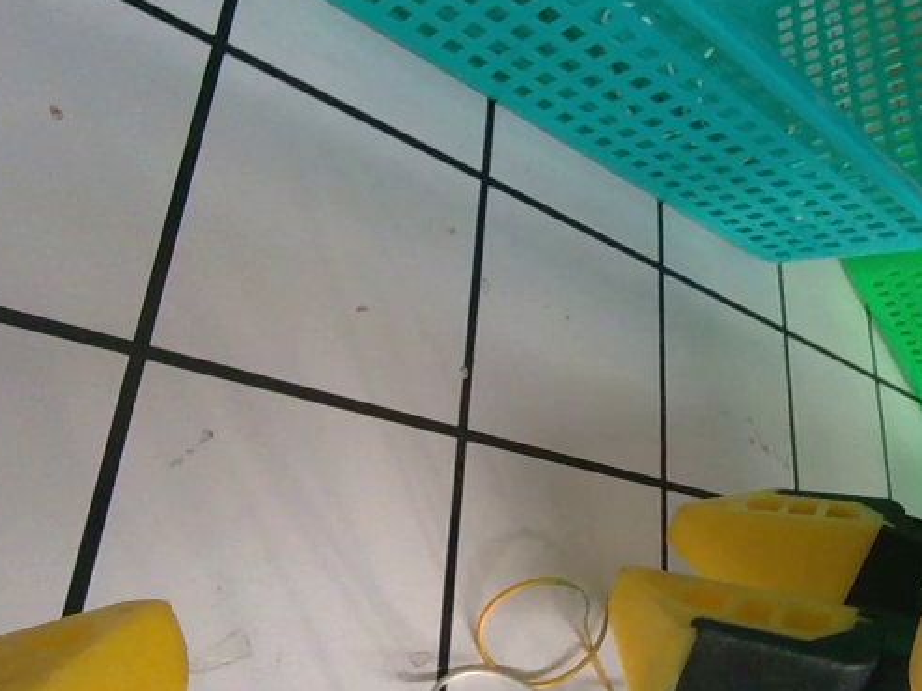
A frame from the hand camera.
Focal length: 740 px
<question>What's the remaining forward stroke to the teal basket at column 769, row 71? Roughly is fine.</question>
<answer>0.17m</answer>
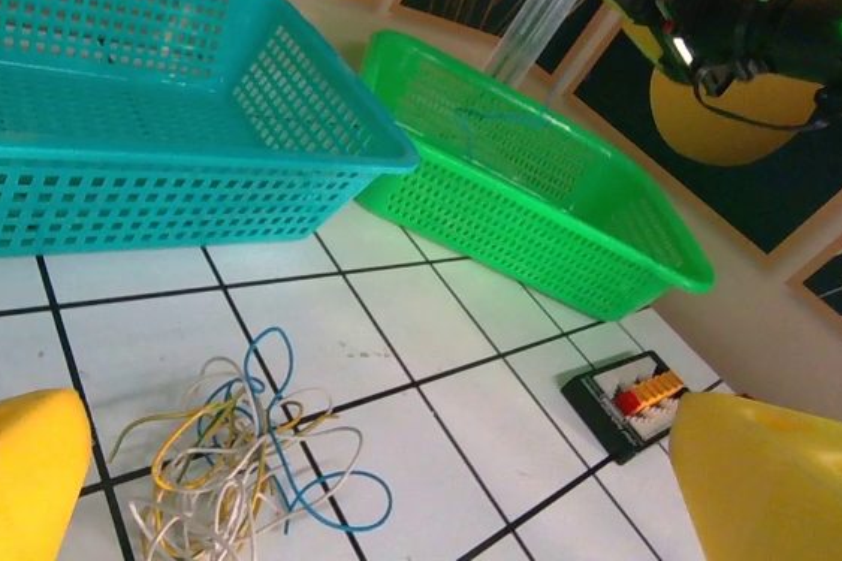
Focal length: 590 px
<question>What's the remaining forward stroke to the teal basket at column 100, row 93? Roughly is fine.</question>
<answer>0.39m</answer>
